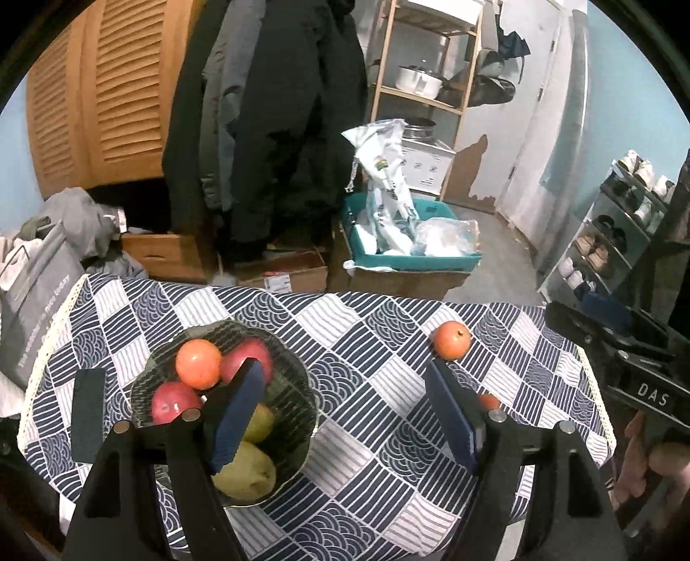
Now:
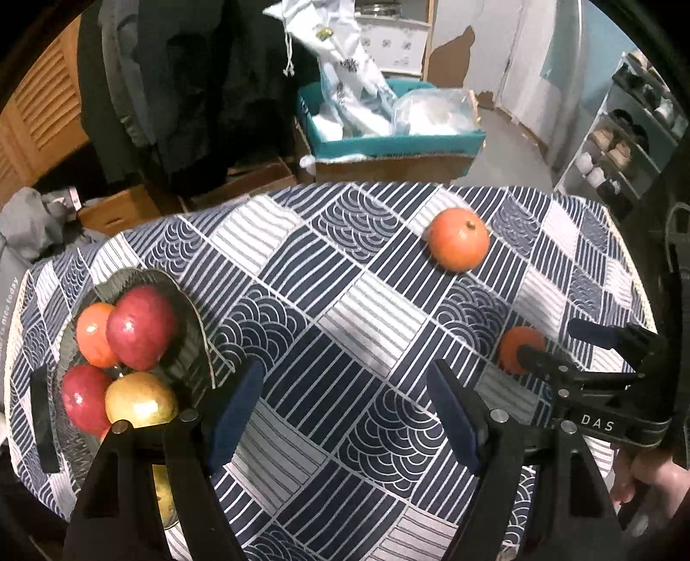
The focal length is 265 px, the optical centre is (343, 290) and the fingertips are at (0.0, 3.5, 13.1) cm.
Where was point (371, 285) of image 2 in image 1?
[398, 364]
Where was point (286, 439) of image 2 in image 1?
[348, 445]
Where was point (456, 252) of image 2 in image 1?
[449, 349]
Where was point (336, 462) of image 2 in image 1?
[376, 460]
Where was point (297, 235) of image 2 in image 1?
[357, 327]
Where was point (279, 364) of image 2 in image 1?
[346, 402]
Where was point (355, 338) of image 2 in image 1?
[388, 393]
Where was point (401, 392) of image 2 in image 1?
[412, 425]
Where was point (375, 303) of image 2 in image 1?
[399, 374]
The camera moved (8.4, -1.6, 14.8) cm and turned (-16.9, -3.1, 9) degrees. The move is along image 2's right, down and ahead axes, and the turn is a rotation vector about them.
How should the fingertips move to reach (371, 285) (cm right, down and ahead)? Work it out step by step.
Match in image 1: (398, 364)
Lens distortion: too large to triangulate
Estimated depth ≈ 23.5 cm
Right of the camera = (x − centre x) × depth ÷ focal length = (371 − 343) × 23.5 ÷ 265 = 2.5 cm
Down from the camera = (y − centre y) × depth ÷ focal length = (285 − 290) × 23.5 ÷ 265 = -0.4 cm
From the fingertips = (right, down, depth) − fingertips = (2.5, -0.4, 23.5) − (0.0, 3.5, 13.1) = (2.5, -3.9, 10.4) cm
Would closing now pinch that exact spot? no
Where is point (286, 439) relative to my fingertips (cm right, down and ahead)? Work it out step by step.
Match in image 1: (348, 445)
Lens distortion: too large to triangulate
Estimated depth ≈ 16.3 cm
Right of the camera ≈ -4.0 cm
Down from the camera ≈ 10.5 cm
From the fingertips = (right, down, depth) − fingertips = (-4.0, 10.5, 16.3) − (0.0, 3.5, 13.1) = (-4.0, 7.0, 3.2) cm
Would closing now pinch that exact spot? no
